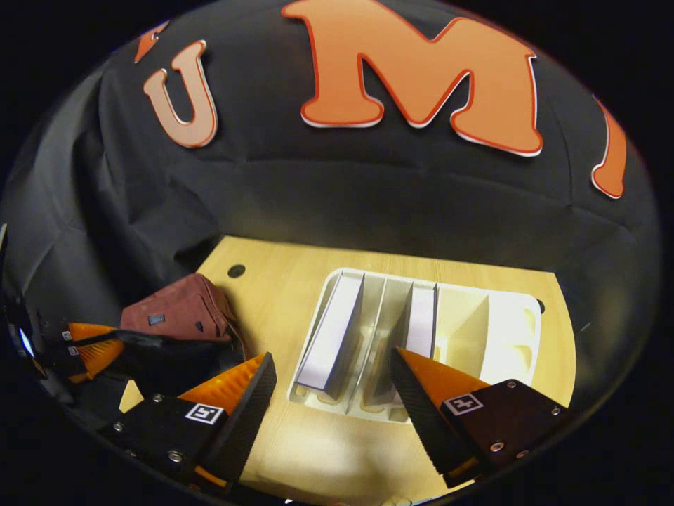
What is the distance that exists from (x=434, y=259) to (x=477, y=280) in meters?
0.138

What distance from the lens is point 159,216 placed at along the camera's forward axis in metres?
0.471

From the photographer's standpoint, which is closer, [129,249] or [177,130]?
[177,130]

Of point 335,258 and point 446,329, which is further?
point 335,258

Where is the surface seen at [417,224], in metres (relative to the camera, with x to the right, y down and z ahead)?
(0.166, -0.067, 0.448)

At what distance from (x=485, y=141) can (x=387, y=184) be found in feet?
0.616

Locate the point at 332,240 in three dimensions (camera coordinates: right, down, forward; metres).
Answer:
(-0.011, -0.036, 0.590)

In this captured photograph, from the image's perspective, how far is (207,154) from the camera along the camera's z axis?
1.251 feet

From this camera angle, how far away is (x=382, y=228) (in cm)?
49.1

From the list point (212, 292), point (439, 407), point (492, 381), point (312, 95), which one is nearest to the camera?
point (439, 407)

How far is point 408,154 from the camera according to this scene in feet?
0.980

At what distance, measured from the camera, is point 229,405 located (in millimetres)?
72

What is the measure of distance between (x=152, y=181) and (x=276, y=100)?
0.519 metres

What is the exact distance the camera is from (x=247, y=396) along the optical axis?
0.083m

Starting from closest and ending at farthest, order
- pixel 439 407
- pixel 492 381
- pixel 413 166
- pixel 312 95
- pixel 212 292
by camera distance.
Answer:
pixel 439 407, pixel 492 381, pixel 312 95, pixel 413 166, pixel 212 292

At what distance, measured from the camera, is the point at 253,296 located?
20.54 inches

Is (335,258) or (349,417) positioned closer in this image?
(349,417)

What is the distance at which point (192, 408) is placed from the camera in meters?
0.057

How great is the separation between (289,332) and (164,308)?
286mm

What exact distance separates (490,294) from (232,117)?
1.702ft

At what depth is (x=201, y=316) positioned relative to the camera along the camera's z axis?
0.379 m

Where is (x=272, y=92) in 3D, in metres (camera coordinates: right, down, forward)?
(-0.088, -0.269, 0.244)

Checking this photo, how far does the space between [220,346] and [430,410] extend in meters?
0.413
